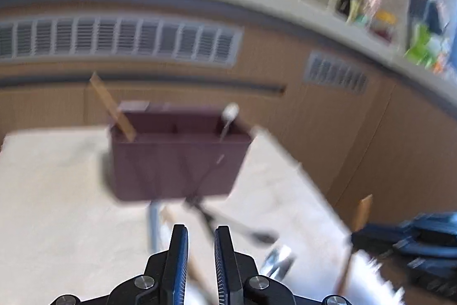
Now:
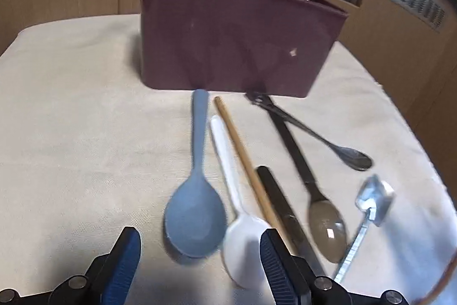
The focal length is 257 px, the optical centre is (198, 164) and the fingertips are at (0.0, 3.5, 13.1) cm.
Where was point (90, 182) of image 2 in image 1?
[87, 272]
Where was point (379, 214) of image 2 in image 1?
[279, 274]
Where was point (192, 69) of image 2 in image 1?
[146, 190]
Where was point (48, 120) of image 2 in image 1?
[50, 230]
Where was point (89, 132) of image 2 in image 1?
[80, 238]
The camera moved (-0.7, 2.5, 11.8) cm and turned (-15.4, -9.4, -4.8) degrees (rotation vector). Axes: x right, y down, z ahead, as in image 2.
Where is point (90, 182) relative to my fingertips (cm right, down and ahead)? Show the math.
Match in image 1: (87, 272)
Lens distortion: too large to triangulate
Estimated depth ≈ 15.7 cm
Right of the camera ≈ -7.1 cm
Down from the camera ≈ 1.2 cm
Offset = (right, down, depth) − fingertips = (-7.1, 1.2, 15.7) − (0.0, 3.5, 13.1) = (-7.1, -2.3, 2.6) cm
Would the fingertips close on that exact spot? no
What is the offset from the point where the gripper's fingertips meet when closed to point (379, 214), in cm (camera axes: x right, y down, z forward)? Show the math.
Match in image 1: (279, 274)
Lens distortion: too large to triangulate
Estimated depth ≈ 17.0 cm
Right of the camera ≈ 14.8 cm
Down from the camera ≈ 4.1 cm
Offset = (right, down, depth) − fingertips = (14.8, 4.1, 17.0) − (0.0, 3.5, 13.1) = (14.8, 0.6, 3.9) cm
Would the fingertips close on that exact spot? no
